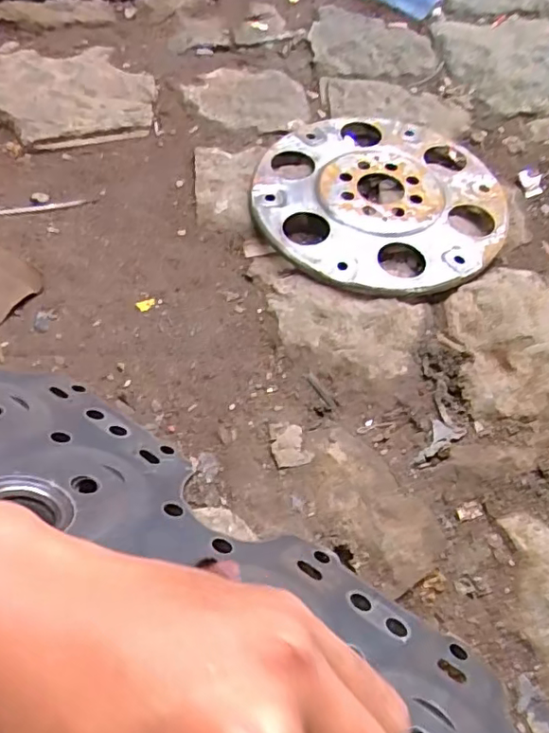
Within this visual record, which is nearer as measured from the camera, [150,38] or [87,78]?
[87,78]

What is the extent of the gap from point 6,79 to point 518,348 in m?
0.64

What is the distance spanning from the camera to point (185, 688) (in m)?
0.15

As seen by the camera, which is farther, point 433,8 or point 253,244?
point 433,8

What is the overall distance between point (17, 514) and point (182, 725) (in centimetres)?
8.7

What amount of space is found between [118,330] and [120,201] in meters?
0.16

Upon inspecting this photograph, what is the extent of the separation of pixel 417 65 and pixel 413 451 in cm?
52.1

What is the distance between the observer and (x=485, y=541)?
1.461 ft

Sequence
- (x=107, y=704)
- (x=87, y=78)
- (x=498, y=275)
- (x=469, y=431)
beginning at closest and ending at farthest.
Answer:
(x=107, y=704) < (x=469, y=431) < (x=498, y=275) < (x=87, y=78)

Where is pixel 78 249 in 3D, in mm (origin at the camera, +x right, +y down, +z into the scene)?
(-198, -118, 591)

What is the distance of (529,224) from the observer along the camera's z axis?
61.5cm

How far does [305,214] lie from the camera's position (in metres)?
0.59

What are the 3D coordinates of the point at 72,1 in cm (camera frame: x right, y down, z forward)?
(-26.2, -47.3, 76.2)

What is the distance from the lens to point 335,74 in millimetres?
735

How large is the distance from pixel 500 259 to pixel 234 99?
0.36 m

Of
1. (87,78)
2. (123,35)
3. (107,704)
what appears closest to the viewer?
(107,704)

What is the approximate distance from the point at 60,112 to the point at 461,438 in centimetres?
56.3

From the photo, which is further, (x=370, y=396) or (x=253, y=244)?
(x=253, y=244)

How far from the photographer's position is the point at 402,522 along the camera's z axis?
0.44 meters

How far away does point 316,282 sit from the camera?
1.821ft

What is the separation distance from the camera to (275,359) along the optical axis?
0.52 metres

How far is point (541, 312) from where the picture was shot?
0.54m

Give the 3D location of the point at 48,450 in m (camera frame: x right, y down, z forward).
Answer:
(-0.137, 0.051, 0.355)
